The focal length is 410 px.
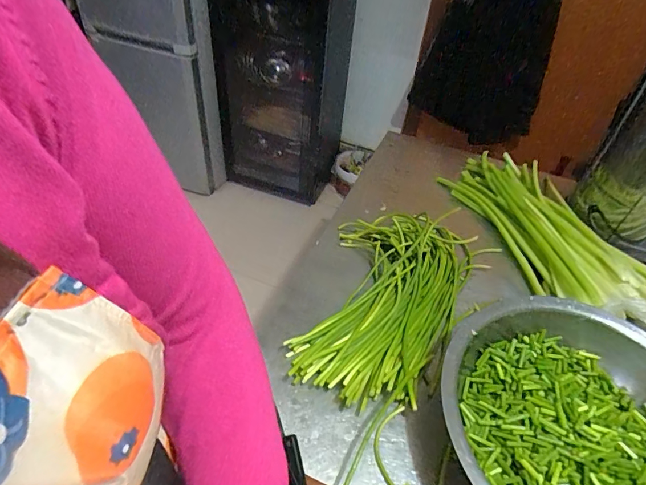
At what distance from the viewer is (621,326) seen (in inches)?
23.37

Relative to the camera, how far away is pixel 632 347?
1.931 feet

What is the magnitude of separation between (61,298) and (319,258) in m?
1.818

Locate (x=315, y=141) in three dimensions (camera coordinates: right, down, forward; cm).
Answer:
(-4.0, -51.0, 209.6)

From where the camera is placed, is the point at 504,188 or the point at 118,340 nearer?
the point at 118,340

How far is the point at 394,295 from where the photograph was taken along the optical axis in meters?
0.701

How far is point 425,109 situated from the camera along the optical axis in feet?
5.978

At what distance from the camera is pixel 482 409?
1.827ft

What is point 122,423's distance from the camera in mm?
220

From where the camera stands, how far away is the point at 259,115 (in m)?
2.055

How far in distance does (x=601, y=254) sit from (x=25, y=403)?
2.779 ft

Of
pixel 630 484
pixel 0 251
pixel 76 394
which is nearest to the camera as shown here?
pixel 0 251

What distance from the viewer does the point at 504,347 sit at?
24.55 inches

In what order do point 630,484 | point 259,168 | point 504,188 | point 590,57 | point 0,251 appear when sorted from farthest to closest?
point 259,168 → point 590,57 → point 504,188 → point 630,484 → point 0,251

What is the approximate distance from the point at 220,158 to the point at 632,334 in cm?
193.0

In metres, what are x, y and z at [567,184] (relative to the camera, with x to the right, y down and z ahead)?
(0.596, -0.141, 1.011)

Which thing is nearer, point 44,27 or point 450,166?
point 44,27

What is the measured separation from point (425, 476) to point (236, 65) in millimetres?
1817

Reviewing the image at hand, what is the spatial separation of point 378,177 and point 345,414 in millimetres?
676

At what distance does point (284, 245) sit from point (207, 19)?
1.098 metres

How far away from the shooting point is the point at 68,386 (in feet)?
0.627

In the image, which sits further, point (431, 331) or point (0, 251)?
point (431, 331)

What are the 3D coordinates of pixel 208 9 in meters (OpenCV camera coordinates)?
(-0.465, -0.943, 1.678)
